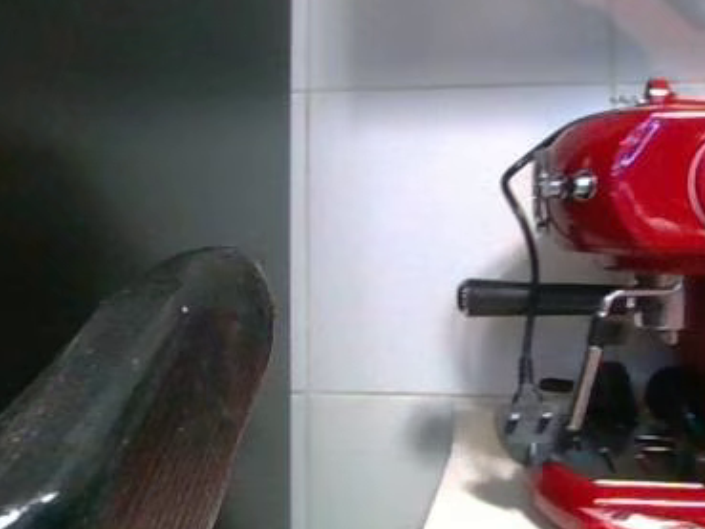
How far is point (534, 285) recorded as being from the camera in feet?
1.87

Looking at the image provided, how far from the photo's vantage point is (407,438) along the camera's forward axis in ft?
2.42

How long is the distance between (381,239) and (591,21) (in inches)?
10.96

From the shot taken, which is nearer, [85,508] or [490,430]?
[85,508]

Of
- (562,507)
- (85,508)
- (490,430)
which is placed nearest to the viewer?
(85,508)

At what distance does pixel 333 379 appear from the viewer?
75.3 cm

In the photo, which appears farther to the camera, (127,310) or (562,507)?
(562,507)

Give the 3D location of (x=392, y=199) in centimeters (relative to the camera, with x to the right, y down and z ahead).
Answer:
(3.8, -6.0, 73.1)

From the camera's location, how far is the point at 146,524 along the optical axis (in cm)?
7.1

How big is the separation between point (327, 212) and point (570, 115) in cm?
24.3

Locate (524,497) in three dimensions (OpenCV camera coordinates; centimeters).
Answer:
(12.4, 16.7, 56.3)

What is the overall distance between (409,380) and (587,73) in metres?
0.33

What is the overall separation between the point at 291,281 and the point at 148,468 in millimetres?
676

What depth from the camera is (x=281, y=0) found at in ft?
2.21

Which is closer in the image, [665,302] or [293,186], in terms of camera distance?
[665,302]

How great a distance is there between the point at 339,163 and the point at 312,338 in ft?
0.55

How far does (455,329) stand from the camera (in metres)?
0.73

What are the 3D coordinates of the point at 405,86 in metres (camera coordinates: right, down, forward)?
(0.050, -0.165, 0.720)

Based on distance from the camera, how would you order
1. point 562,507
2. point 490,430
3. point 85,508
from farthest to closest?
1. point 490,430
2. point 562,507
3. point 85,508

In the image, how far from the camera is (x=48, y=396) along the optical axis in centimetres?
6.9

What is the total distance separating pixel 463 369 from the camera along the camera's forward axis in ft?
2.38

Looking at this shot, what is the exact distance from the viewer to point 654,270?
0.49 meters

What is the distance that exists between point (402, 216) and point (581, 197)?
260 millimetres
